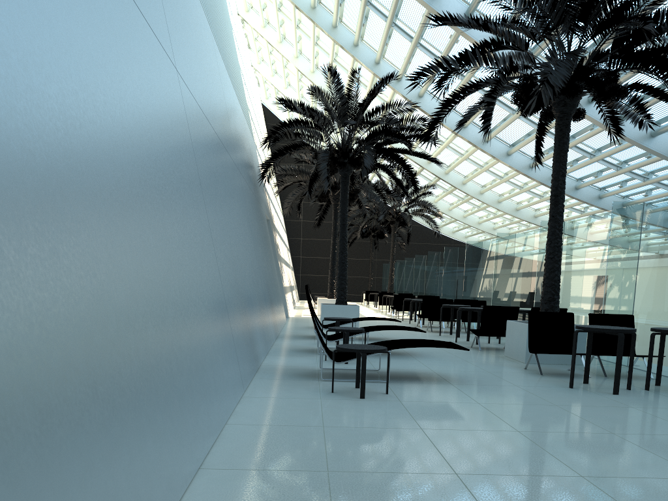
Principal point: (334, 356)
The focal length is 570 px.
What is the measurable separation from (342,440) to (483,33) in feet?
45.6

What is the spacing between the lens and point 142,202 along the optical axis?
3394 millimetres

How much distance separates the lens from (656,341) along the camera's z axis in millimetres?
8628

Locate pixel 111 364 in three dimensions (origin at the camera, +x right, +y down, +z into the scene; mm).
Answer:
(-943, 37, 2414)

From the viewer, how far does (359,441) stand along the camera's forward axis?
14.1ft

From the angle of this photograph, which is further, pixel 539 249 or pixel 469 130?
pixel 469 130

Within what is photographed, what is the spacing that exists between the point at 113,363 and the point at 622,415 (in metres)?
4.91

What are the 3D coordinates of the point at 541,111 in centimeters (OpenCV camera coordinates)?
(366, -431, 1002)

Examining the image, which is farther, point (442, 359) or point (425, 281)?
point (425, 281)

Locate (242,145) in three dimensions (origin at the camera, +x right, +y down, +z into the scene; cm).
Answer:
(-206, -477, 1286)

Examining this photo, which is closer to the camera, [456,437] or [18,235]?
[18,235]

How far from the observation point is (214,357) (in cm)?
474

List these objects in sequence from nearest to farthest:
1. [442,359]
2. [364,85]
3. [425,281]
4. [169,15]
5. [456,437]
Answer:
[456,437], [169,15], [442,359], [364,85], [425,281]

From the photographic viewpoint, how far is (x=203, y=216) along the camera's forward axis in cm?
550

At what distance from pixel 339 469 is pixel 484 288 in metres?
14.5

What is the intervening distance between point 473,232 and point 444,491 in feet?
120

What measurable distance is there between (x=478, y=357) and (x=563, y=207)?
288cm

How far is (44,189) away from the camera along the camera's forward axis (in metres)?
2.08

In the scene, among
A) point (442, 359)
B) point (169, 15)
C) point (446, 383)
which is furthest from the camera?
point (442, 359)

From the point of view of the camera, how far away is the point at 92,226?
8.18ft

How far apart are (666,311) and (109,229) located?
8.27 meters

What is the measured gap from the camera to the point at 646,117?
1071 centimetres

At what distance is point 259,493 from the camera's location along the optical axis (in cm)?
317
